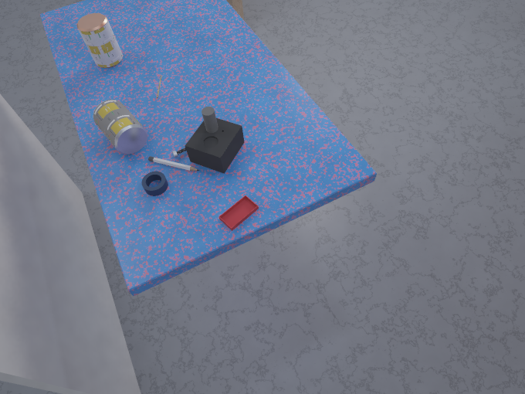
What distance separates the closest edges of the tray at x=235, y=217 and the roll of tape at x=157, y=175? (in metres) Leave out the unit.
0.135
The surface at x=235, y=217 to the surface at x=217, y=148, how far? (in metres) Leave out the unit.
0.144
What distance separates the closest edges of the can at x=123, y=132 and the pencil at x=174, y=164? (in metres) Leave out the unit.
0.034
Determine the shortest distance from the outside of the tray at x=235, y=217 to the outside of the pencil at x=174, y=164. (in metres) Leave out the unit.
0.117
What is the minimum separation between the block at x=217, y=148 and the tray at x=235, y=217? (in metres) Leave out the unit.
0.077
